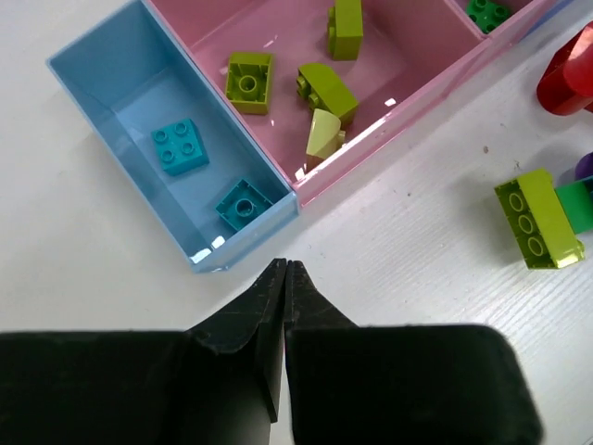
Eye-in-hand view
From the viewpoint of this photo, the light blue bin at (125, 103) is 291 millimeters away.
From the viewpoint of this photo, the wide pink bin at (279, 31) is 296 millimeters away.
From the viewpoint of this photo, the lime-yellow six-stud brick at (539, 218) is 229 millimeters away.
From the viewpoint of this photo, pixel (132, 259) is 280 millimeters away.
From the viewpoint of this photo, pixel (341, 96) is 255 millimeters away.
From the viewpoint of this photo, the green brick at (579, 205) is 230 millimeters away.
